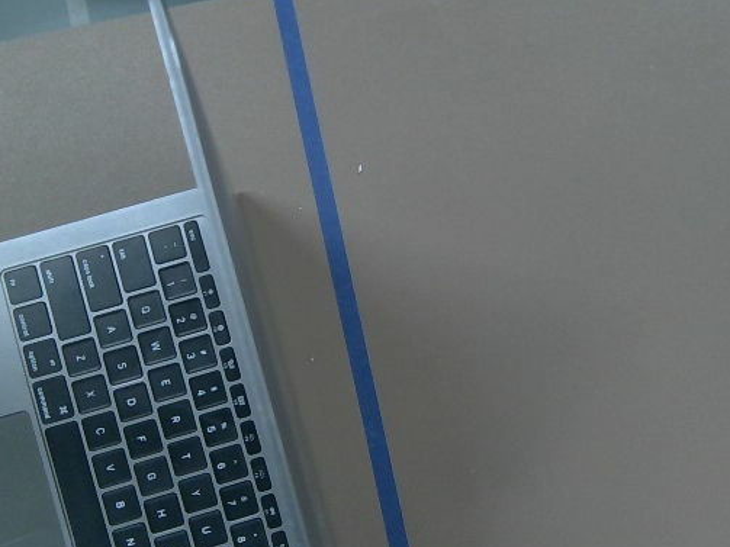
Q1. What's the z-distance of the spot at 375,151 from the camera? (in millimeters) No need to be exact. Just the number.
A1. 364

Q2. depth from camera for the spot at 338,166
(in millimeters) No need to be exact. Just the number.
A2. 364

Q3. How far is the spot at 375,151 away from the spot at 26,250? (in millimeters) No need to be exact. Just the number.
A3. 185

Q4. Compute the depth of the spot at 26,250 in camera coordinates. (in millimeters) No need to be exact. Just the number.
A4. 336

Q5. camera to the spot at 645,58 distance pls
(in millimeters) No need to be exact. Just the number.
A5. 366

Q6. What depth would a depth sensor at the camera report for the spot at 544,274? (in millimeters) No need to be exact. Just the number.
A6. 360

